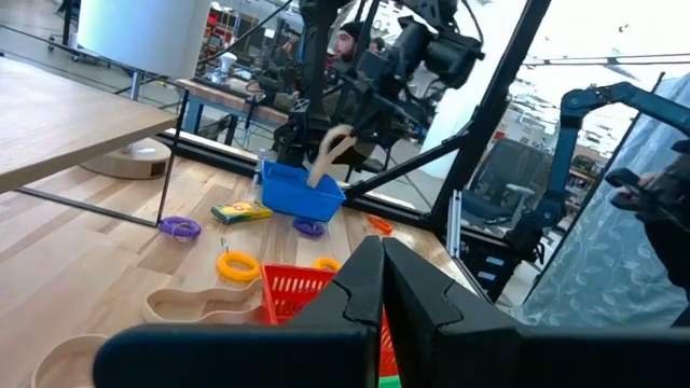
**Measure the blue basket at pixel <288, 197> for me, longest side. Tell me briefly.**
Around 14.0 cm long.

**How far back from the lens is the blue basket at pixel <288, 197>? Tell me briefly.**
Roughly 60.9 cm.

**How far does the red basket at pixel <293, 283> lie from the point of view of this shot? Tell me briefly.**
I'd estimate 35.5 cm.

